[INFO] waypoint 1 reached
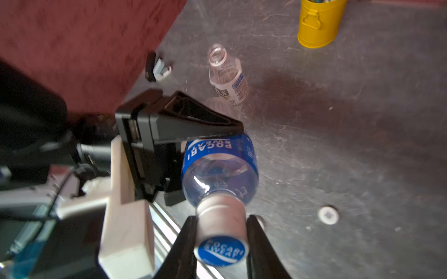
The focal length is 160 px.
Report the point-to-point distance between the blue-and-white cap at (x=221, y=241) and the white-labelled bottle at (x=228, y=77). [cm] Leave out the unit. 23.8
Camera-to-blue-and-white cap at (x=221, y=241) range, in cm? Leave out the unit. 7.7
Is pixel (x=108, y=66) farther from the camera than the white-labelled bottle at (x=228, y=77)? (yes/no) Yes
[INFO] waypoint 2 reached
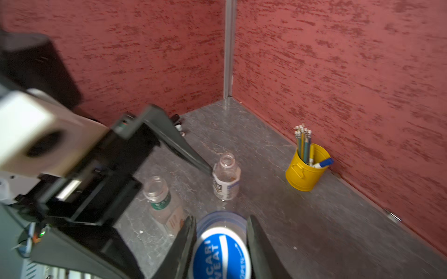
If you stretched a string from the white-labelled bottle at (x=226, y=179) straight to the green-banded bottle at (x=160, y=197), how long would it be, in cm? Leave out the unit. 13.2
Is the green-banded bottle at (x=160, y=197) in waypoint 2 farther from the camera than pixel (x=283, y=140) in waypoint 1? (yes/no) No
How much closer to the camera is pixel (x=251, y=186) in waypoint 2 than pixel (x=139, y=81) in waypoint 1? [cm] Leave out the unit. 12.4
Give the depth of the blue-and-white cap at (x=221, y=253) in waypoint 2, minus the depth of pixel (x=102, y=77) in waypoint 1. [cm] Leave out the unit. -51.7
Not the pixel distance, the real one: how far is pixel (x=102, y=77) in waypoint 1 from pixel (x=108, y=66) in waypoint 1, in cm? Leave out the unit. 4.7
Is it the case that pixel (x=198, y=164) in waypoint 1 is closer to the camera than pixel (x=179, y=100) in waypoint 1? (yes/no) Yes
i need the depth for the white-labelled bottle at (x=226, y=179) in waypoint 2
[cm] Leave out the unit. 33.0
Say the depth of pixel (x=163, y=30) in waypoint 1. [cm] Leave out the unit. 69.9
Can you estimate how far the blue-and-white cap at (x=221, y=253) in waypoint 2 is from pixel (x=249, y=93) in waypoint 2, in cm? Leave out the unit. 78.5
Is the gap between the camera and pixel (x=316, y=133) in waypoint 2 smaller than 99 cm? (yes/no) Yes
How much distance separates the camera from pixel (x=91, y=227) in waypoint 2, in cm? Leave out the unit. 14.2
